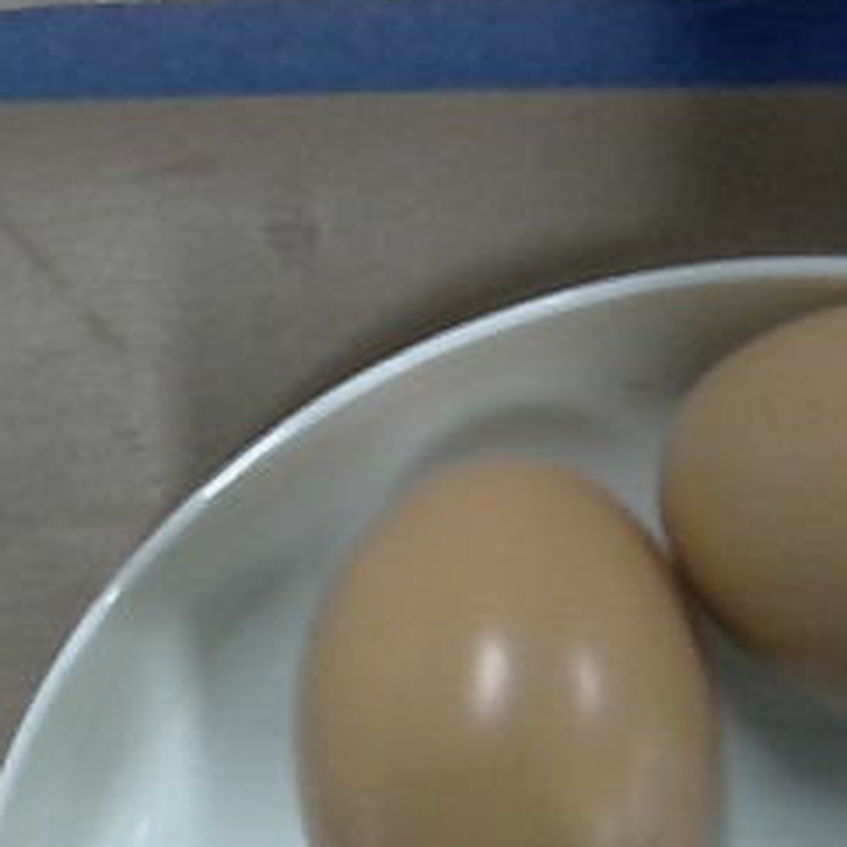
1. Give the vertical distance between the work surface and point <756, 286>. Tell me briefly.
Its height is 18 millimeters.
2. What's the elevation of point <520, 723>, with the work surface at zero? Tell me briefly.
Its height is 38 millimeters.
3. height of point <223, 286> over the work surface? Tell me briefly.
Its height is 0 millimeters.
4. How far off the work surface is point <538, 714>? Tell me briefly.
Its height is 38 millimeters.
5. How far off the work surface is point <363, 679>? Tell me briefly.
It's 36 millimeters up.
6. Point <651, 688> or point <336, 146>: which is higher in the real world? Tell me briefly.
It's point <651, 688>.
